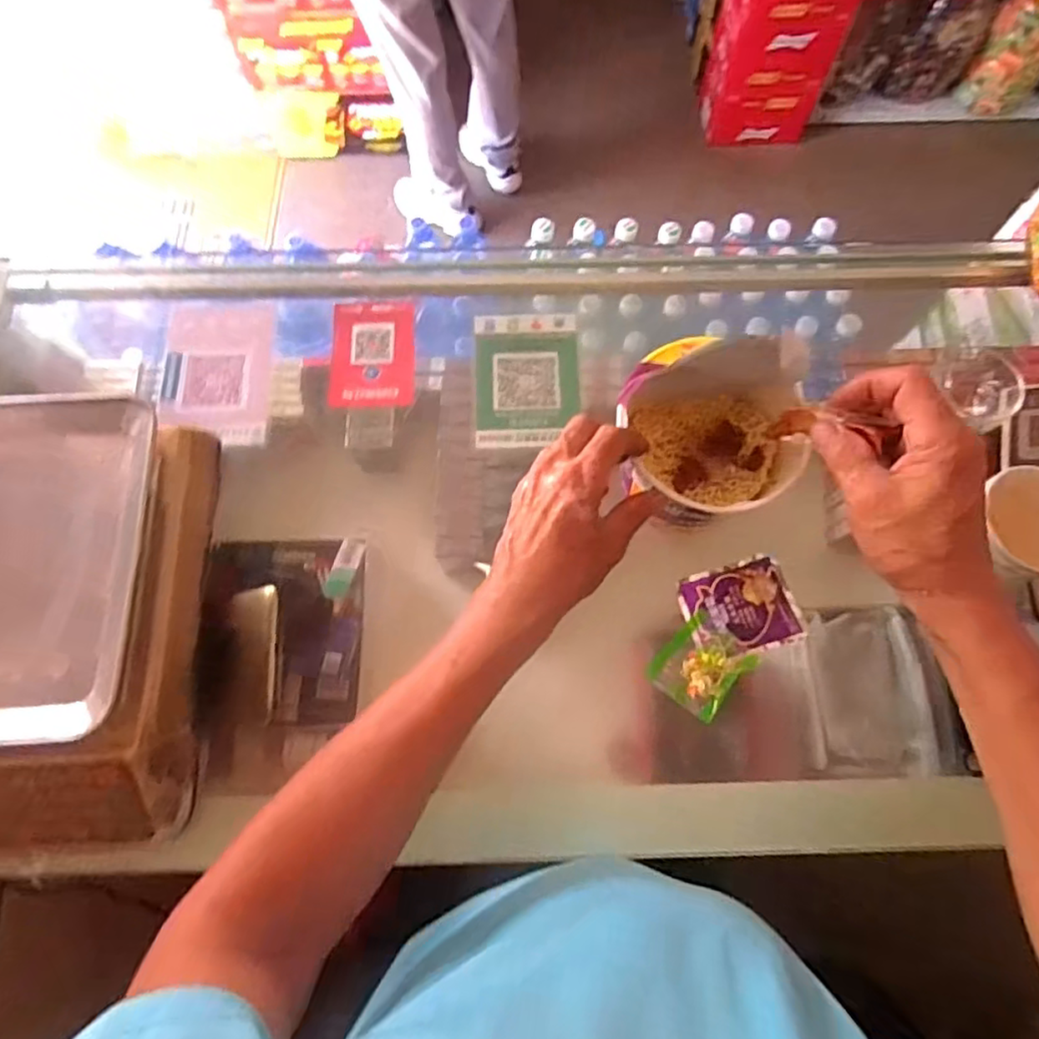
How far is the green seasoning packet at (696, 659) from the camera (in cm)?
51.5
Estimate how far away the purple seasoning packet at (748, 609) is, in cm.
53.1
